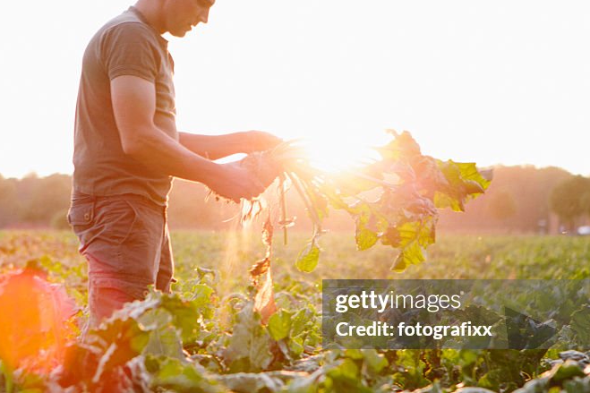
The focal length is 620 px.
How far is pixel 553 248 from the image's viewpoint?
32.1m

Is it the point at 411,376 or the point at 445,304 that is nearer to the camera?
the point at 411,376

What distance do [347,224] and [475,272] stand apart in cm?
3552

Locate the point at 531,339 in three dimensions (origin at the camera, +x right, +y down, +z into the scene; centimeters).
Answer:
(66, 40, 181)

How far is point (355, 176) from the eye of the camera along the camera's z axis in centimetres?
247

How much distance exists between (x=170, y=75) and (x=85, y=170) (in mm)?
641

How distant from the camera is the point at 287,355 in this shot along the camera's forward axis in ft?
5.76

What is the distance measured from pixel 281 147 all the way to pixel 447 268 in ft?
59.4

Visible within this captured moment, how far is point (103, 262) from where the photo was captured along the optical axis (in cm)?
295

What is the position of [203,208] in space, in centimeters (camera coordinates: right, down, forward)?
(-52, 7, 352)

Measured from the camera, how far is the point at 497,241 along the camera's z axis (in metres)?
42.0

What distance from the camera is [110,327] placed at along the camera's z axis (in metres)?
1.24

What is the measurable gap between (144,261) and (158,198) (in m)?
0.35

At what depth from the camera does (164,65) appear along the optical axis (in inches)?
118

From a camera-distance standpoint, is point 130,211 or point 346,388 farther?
point 130,211

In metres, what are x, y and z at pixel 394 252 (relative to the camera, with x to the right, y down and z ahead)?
(3.68, 2.09, 23.69)

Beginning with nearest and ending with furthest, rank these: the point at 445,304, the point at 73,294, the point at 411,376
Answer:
the point at 411,376 < the point at 445,304 < the point at 73,294

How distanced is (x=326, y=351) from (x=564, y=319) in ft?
4.80

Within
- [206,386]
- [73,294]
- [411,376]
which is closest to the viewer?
[206,386]

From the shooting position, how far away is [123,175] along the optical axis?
295 centimetres

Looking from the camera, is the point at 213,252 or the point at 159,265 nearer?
the point at 159,265

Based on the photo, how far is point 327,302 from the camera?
2.47 meters

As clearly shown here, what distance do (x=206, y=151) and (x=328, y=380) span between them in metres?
2.40
